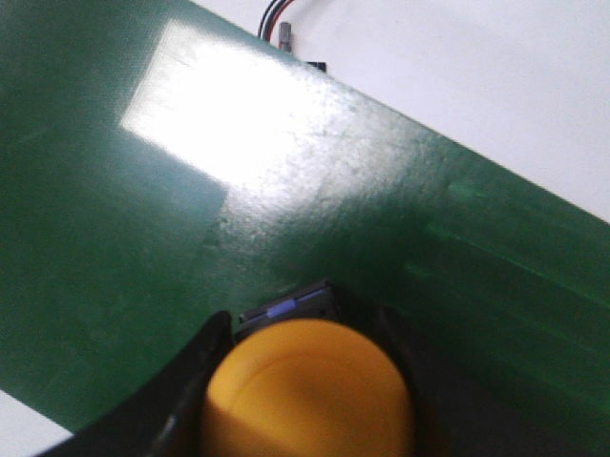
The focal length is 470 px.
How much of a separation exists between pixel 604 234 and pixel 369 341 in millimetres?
103

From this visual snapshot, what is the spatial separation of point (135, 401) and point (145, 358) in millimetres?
90

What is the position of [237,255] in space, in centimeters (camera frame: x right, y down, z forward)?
(-2.3, 0.9, 15.9)

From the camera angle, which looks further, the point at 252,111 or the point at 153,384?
the point at 252,111

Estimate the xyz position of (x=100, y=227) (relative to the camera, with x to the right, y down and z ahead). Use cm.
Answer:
(-7.0, 0.0, 16.1)

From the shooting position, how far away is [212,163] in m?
0.16

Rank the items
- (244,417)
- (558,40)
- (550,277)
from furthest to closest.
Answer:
(558,40)
(550,277)
(244,417)

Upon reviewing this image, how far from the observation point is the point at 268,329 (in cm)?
8.7

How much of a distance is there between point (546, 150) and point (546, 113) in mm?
18

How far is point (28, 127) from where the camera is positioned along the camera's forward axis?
0.16 meters

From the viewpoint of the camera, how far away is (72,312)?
0.531 feet

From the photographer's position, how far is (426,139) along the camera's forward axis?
0.15 meters

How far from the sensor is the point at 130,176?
16.1cm

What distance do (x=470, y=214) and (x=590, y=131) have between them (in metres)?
0.11

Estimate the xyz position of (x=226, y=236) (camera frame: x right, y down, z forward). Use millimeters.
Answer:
(-27, 3, 159)

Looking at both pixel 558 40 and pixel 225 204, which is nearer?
pixel 225 204

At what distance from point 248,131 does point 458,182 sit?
7.2 centimetres

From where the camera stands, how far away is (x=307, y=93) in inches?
6.18

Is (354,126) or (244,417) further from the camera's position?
(354,126)

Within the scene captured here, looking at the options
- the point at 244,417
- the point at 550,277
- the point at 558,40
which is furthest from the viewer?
the point at 558,40

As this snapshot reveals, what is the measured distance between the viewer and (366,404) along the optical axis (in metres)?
0.08

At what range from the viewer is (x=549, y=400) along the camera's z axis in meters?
0.15
